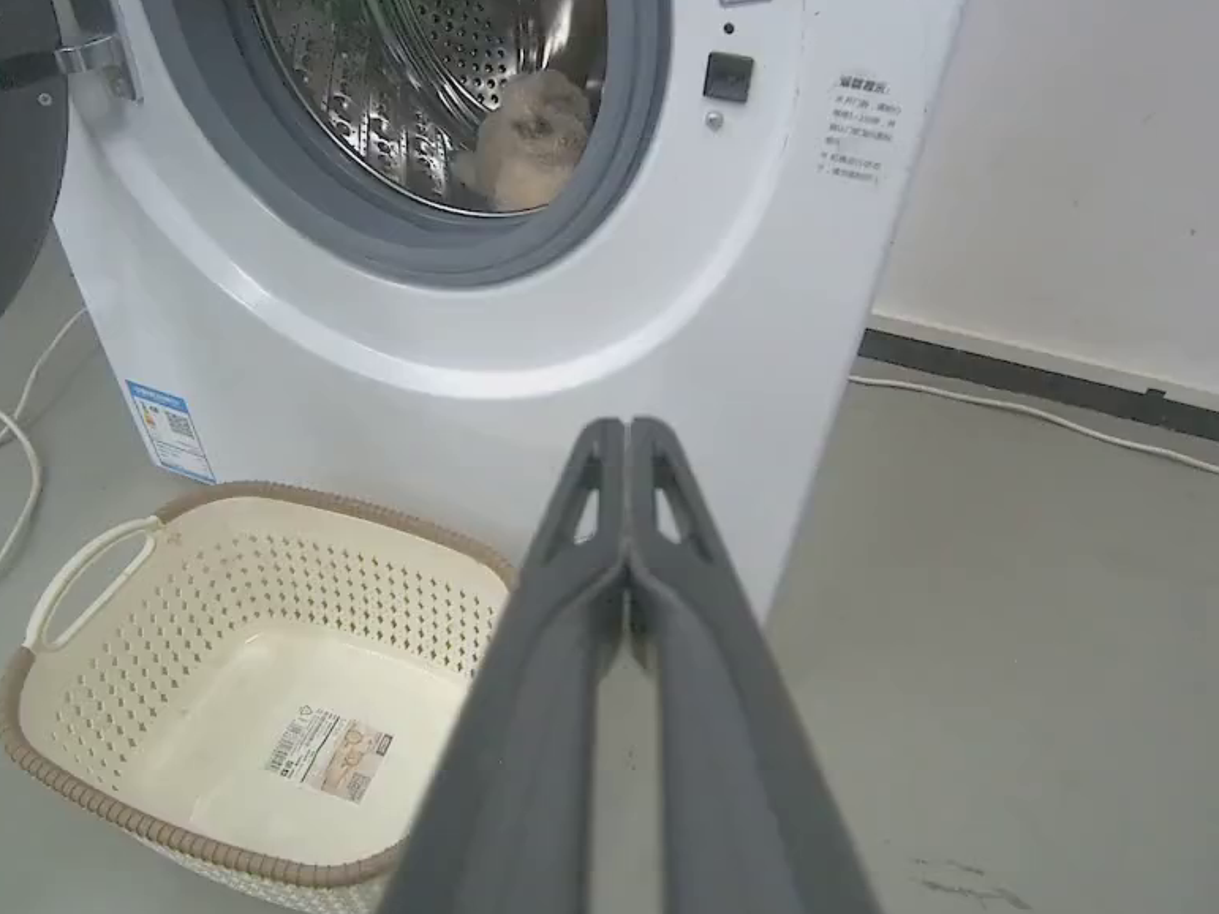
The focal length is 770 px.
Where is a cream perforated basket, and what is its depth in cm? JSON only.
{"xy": [228, 713], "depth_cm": 60.1}
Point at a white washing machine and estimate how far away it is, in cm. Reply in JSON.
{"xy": [467, 97], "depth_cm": 83.8}
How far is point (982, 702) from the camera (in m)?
0.654
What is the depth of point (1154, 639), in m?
0.710
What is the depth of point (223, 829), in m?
0.534
